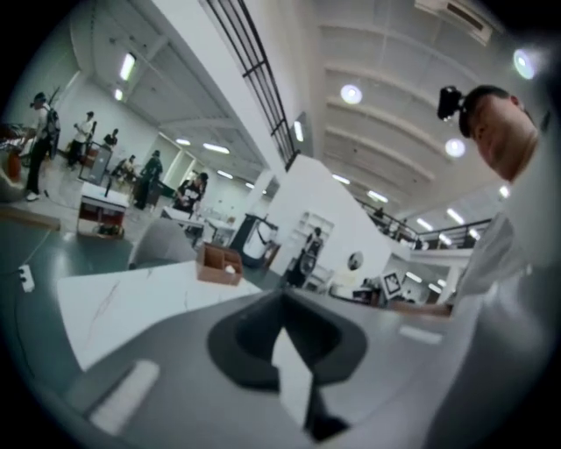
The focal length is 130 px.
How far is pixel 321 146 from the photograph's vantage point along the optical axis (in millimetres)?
5817

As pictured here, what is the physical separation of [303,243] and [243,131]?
3024mm

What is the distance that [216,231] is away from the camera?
2.681 meters

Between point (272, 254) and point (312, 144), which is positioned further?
point (312, 144)

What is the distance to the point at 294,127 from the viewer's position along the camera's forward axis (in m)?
5.249

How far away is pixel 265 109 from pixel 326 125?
4288 millimetres

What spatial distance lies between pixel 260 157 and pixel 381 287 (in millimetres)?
3260

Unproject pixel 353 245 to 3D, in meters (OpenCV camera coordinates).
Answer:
(1.995, 0.569, 3.381)

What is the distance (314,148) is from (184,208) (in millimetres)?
5494

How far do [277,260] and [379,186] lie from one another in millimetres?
7279

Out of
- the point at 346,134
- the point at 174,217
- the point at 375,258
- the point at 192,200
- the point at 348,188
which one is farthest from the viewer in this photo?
the point at 348,188

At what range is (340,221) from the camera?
3566 mm

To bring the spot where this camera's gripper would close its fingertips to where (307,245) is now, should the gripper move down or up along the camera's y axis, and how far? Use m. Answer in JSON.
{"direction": "down", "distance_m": 0.393}

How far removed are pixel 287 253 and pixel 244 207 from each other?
5.366 feet

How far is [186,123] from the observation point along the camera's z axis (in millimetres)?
2702

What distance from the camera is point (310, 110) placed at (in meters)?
3.407

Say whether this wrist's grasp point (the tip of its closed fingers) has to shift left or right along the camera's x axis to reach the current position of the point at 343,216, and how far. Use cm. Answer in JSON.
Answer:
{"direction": "right", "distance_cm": 175.1}

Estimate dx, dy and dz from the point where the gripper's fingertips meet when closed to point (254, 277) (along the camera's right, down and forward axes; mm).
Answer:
(-532, 959, 2330)

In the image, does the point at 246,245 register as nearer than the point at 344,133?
Yes

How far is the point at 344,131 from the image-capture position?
4854 millimetres

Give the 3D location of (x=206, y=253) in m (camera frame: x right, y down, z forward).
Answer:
(-0.349, 0.132, 0.559)

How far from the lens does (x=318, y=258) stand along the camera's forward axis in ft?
11.440

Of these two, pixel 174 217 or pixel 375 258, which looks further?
pixel 375 258

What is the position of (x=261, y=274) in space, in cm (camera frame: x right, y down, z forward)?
(-43.5, 105.9, 276.3)

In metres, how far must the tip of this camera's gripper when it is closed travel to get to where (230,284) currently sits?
0.548

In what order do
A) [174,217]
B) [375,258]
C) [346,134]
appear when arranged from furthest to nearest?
[346,134] → [375,258] → [174,217]

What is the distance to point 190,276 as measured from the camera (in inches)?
17.84
